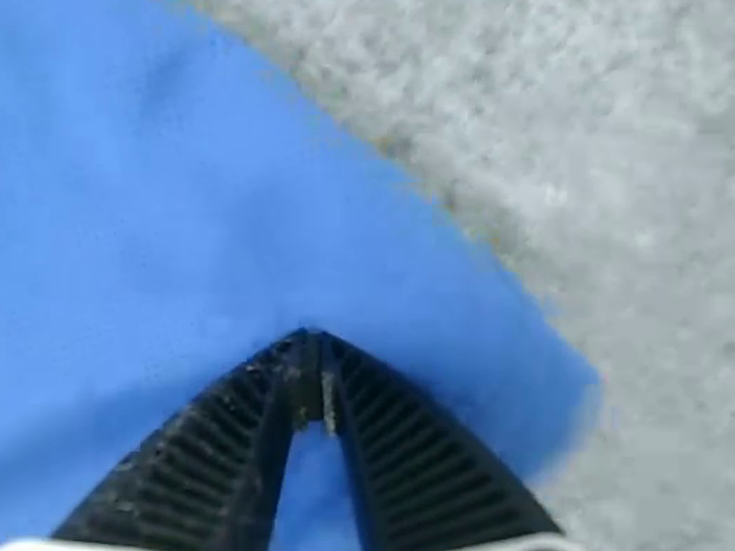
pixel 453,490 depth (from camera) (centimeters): 9
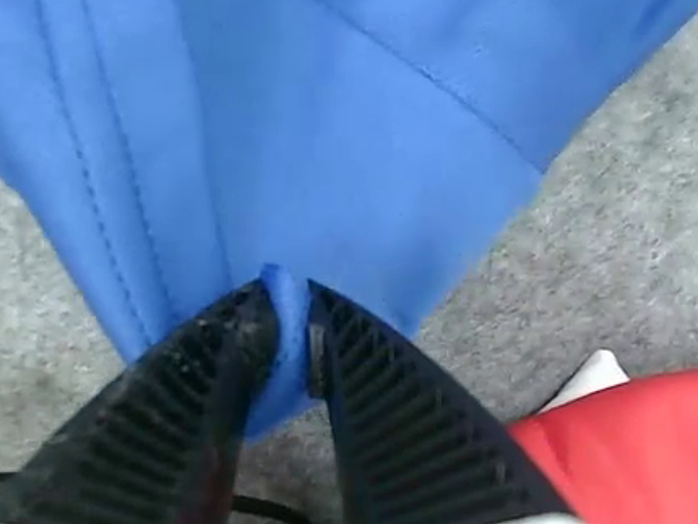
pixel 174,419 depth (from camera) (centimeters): 10
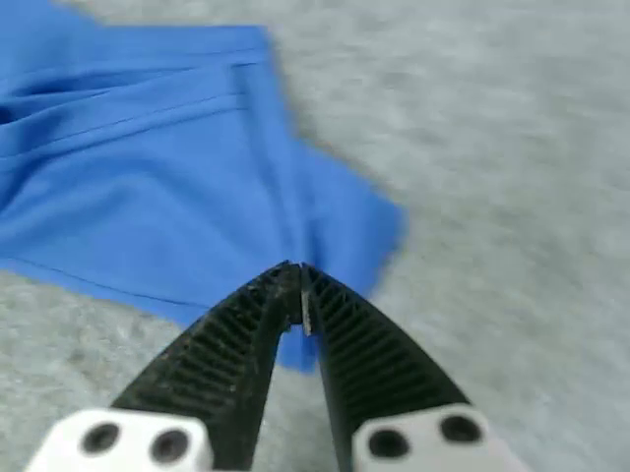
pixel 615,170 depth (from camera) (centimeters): 23
